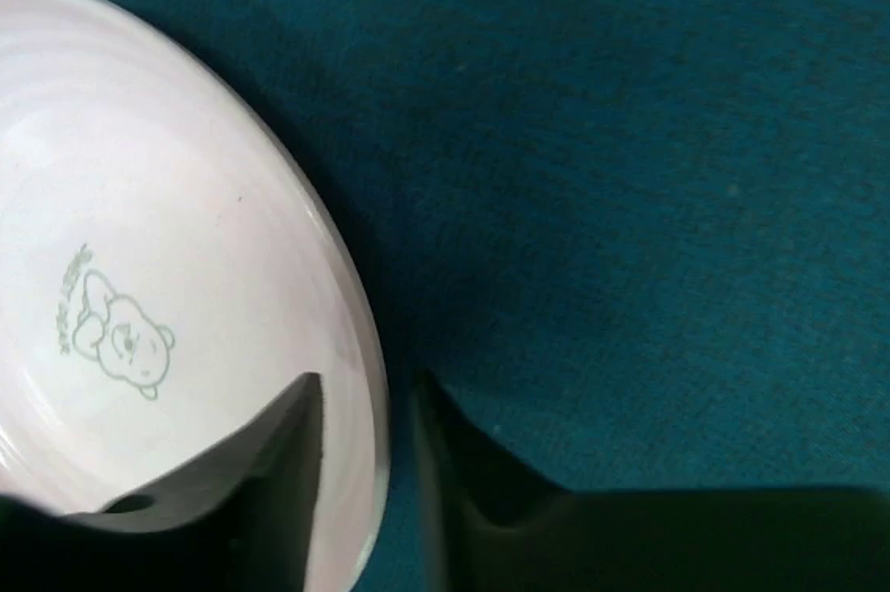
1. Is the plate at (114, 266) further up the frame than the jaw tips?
yes
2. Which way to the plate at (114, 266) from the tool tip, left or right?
left
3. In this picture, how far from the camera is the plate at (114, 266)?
about 0.180 metres
